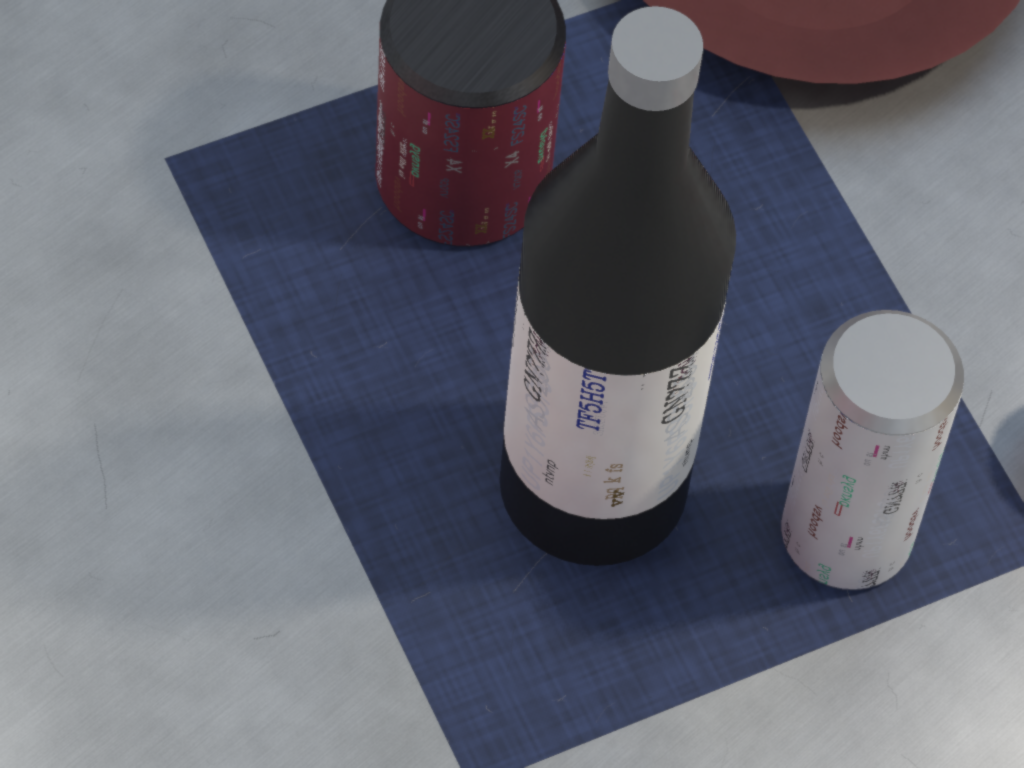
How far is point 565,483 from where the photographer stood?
1.337 meters

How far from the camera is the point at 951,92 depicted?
1514 mm

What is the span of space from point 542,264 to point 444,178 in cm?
18.9

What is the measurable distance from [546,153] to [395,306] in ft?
0.292

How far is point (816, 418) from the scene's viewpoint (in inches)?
51.39

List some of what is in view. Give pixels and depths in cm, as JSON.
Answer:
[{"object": "can", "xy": [871, 448], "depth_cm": 128.8}]

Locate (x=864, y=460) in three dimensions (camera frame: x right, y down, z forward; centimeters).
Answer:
(13.0, 2.8, 129.6)

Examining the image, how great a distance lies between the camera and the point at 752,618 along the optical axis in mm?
1381

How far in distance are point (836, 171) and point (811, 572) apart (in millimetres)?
197

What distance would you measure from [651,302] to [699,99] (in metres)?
0.298

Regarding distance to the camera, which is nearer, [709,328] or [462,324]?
[709,328]

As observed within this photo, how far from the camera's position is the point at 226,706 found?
53.21 inches

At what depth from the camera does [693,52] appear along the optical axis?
45.17 inches

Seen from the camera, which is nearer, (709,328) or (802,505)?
(709,328)

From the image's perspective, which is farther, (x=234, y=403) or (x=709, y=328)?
(x=234, y=403)

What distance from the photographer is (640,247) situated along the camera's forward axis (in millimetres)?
1210

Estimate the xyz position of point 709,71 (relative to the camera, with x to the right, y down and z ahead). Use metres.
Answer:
(0.085, -0.135, 1.513)

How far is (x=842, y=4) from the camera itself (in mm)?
1529
